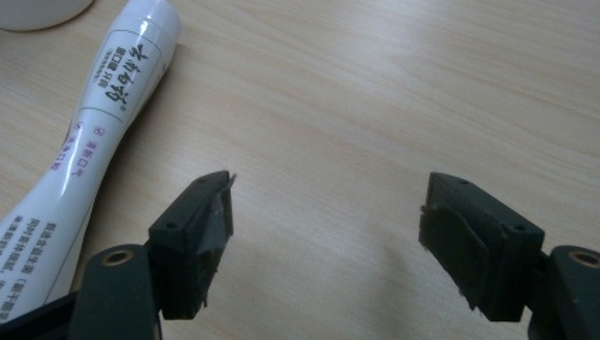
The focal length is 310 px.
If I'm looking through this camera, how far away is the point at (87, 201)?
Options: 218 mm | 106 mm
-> 106 mm
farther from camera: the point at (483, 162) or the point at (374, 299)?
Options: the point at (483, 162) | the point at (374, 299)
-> the point at (483, 162)
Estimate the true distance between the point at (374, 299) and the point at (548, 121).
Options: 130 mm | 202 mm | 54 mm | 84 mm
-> 130 mm
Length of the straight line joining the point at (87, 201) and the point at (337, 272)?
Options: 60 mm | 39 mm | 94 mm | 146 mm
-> 94 mm
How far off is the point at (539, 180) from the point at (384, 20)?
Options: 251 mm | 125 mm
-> 125 mm
